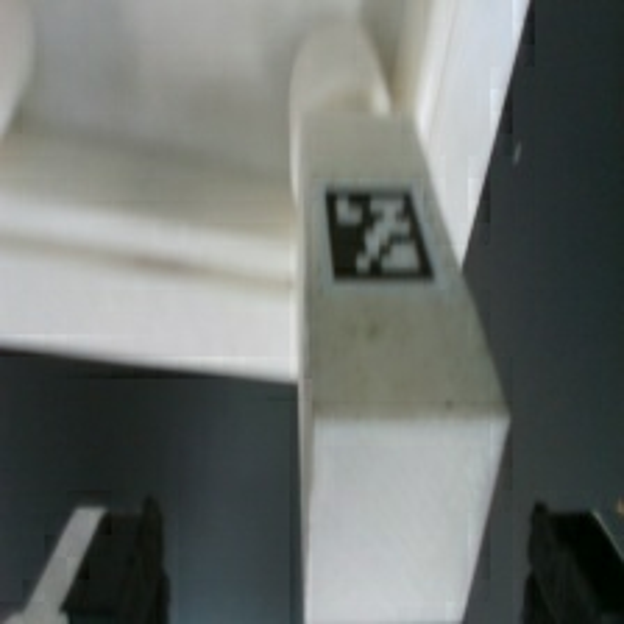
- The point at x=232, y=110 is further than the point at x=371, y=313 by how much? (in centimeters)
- Just about 7.8 centimeters.
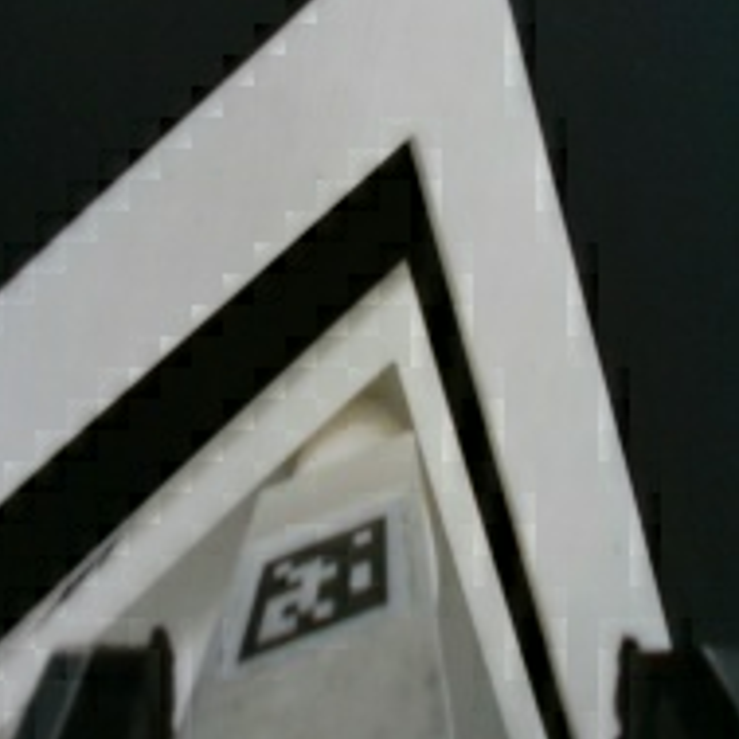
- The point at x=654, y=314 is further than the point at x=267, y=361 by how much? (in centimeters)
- Just about 2.4 centimeters.
